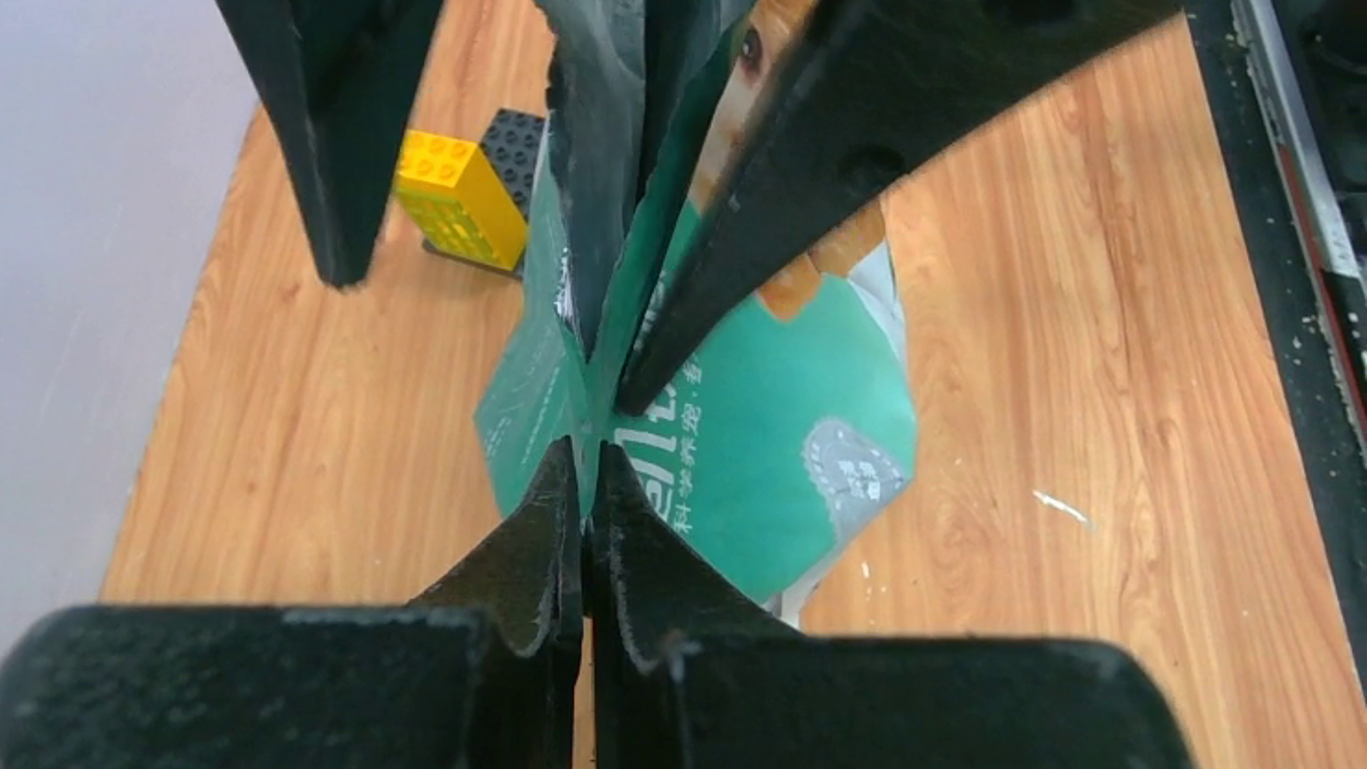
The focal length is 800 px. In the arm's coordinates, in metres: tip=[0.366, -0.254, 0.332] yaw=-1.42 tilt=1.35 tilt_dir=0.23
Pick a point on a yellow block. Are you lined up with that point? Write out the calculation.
Yellow block: at (452, 197)
Spot straight below the gripper: (763, 647)
Offset right in the image ≈ -0.151 m
Offset up in the image ≈ 0.244 m
Image right, in the arm's axes = (cos(yaw), sin(yaw)) = (cos(-1.42), sin(-1.42)) = (0.150, -0.989)
Image up, in the arm's axes = (-sin(yaw), cos(yaw)) = (0.989, 0.150)
Move = offset right · image right + offset up · image up = -0.151 · (0.150, -0.989) + 0.244 · (0.989, 0.150) = (0.219, 0.186) m
Goal = tip + move = (0.366, -0.254) + (0.219, 0.186) = (0.585, -0.068) m
Length of the move = √(0.219² + 0.186²) = 0.287 m
Lined up (within 0.02 m)? 0.287 ≥ 0.02, so no
